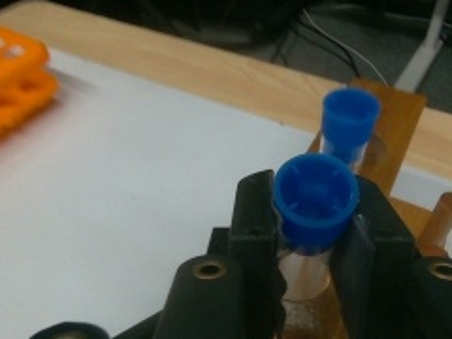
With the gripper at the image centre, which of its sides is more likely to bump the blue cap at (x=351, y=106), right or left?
right

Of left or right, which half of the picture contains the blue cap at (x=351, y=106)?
right

